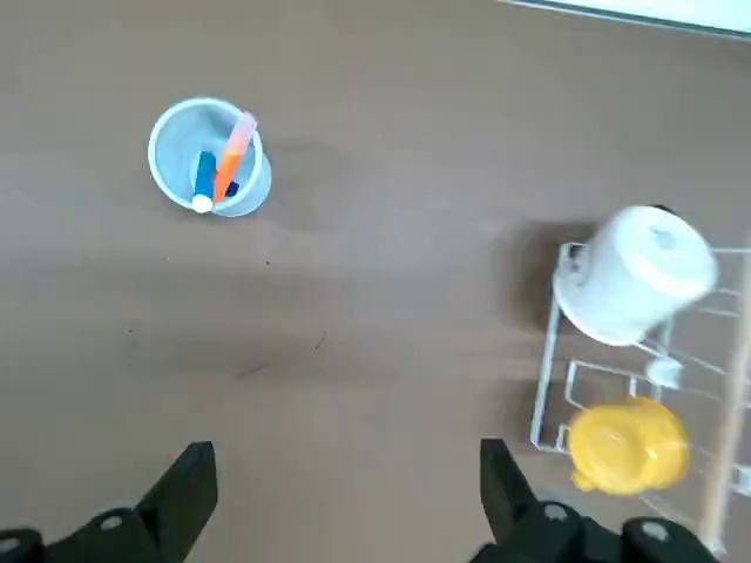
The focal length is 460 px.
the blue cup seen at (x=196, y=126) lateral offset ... 15 cm to the left
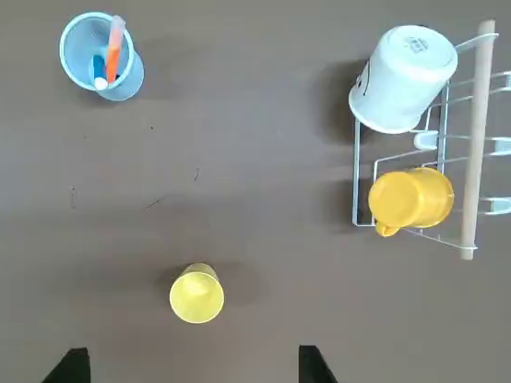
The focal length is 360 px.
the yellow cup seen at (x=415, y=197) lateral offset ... 23 cm to the right
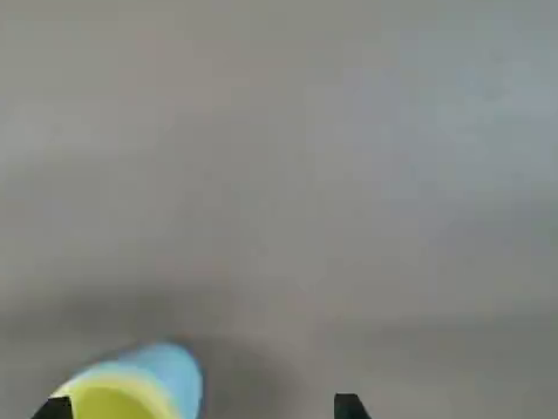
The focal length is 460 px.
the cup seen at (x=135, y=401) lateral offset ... 4 cm to the left
